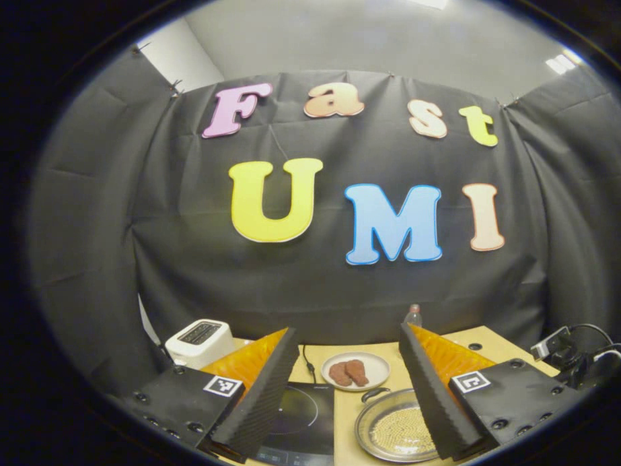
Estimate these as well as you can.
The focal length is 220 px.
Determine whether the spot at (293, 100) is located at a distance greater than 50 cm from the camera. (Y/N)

Y

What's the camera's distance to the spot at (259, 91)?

100 cm

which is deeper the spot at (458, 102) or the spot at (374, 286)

The spot at (458, 102)

